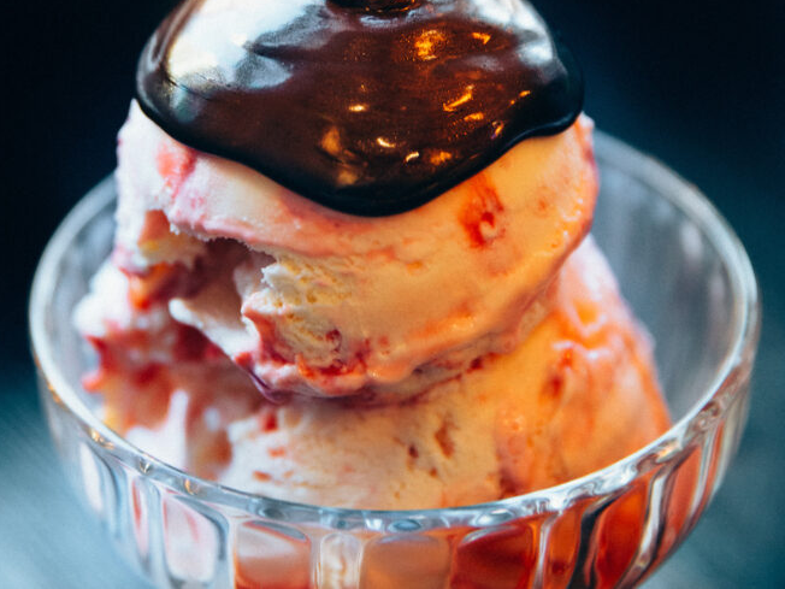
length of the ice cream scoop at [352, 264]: 6 cm
